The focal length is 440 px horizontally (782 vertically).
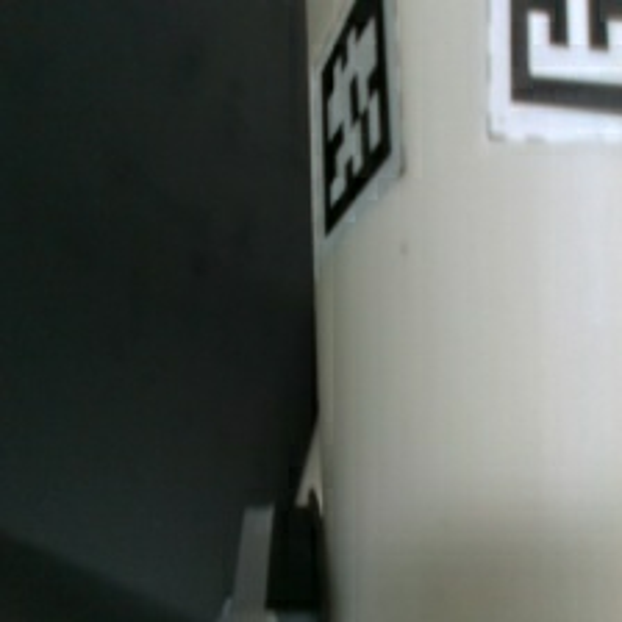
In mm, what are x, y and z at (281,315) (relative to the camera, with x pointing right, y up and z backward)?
(-18, -3, -238)

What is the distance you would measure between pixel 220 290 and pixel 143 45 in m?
0.07

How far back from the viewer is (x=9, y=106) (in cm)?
20.1

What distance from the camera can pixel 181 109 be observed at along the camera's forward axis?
0.22 meters

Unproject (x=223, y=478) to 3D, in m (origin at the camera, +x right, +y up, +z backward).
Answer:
(-0.050, -0.053, -0.240)

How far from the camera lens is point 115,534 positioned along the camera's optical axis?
0.23 metres

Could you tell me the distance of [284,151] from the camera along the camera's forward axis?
229 millimetres

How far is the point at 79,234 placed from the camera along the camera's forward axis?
21.3 cm

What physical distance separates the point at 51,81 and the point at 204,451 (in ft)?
0.41

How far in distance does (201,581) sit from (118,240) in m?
0.11

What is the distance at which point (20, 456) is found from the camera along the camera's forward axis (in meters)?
0.21

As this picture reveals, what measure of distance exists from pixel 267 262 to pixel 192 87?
6.1 centimetres

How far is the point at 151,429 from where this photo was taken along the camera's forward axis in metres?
0.23

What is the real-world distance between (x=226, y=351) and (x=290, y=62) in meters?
0.09

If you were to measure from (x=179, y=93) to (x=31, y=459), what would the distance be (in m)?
0.12

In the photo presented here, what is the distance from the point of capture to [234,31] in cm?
21.8

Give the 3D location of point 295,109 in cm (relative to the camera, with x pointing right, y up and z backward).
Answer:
(-1.0, 5.8, -22.8)

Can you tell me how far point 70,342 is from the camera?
21.7 centimetres
